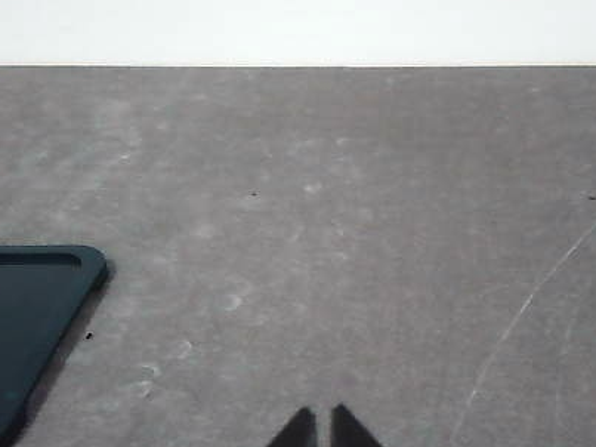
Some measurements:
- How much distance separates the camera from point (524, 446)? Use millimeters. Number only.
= 261
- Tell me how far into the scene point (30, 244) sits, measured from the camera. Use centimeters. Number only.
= 40.0
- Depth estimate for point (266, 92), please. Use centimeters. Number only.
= 65.1
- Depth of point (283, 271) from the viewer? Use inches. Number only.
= 14.9
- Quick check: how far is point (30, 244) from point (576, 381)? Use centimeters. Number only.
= 30.7
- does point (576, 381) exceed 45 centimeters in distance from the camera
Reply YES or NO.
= NO.
